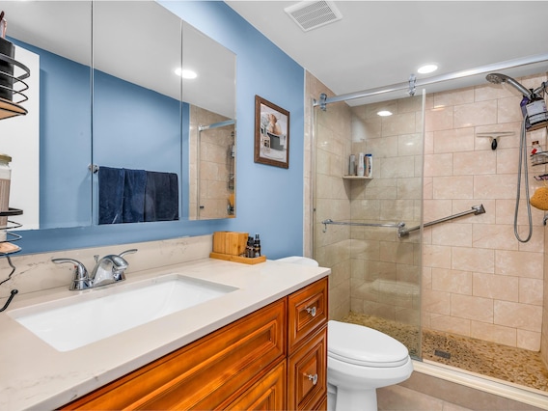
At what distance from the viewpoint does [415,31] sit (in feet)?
5.88

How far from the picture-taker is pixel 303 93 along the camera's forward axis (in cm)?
229

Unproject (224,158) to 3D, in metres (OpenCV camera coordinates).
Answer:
(-0.25, -0.24, 1.55)

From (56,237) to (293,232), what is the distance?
145 cm

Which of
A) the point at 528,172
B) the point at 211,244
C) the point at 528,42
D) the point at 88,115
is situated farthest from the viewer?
the point at 528,172

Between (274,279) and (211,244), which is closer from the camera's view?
(274,279)

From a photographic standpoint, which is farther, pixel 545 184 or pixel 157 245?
pixel 545 184

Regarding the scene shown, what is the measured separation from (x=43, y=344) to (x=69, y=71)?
0.83 metres

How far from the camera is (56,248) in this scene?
998 millimetres

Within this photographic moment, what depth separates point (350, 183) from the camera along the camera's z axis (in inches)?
102

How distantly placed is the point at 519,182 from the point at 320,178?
1546 millimetres

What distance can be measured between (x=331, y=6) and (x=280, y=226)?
1.31 meters

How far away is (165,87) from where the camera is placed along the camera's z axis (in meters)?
1.27

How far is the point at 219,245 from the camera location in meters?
1.50

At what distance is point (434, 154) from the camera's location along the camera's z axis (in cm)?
273

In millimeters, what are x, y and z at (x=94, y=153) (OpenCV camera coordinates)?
(-617, -177, 1048)

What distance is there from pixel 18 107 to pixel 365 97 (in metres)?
2.18

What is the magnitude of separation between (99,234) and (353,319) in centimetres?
217

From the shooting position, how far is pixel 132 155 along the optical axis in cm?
116

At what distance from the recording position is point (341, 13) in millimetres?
1635

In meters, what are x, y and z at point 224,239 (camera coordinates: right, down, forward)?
(-0.24, 0.17, 1.48)

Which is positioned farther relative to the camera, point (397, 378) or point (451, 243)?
point (451, 243)

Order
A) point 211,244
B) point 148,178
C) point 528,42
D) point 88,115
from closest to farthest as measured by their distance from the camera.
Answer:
point 88,115 < point 148,178 < point 211,244 < point 528,42
